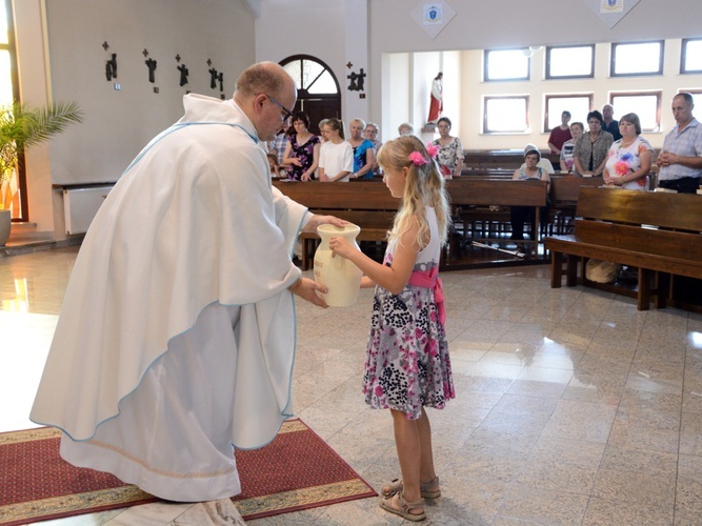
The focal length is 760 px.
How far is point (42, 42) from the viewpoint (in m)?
9.51

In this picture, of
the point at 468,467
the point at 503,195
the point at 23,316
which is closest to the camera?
the point at 468,467

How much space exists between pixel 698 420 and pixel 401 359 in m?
1.72

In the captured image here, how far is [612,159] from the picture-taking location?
668cm

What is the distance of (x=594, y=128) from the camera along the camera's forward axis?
875 cm

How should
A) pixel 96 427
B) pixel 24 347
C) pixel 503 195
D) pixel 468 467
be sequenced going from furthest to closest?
pixel 503 195 > pixel 24 347 > pixel 468 467 > pixel 96 427

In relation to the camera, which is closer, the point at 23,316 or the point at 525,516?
the point at 525,516

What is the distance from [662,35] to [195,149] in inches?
352

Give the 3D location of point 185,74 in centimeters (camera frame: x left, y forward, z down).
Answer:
(258, 1196, -295)

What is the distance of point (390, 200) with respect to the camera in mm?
7496

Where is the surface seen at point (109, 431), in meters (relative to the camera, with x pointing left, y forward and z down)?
(0.81, 2.59, 0.57)

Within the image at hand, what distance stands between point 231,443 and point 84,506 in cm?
57

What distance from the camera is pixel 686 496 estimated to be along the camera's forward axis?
8.99 feet

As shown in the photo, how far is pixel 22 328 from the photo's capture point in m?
5.38

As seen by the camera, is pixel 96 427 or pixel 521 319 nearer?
pixel 96 427

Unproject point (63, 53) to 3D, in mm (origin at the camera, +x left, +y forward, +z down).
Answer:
(3642, 9734, -2662)

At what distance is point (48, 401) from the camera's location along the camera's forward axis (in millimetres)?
2550

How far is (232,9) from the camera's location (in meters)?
12.5

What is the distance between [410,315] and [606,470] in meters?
1.07

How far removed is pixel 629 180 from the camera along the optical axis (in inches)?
255

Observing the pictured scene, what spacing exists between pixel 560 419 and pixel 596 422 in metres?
0.16

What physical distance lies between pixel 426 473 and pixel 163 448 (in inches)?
36.5
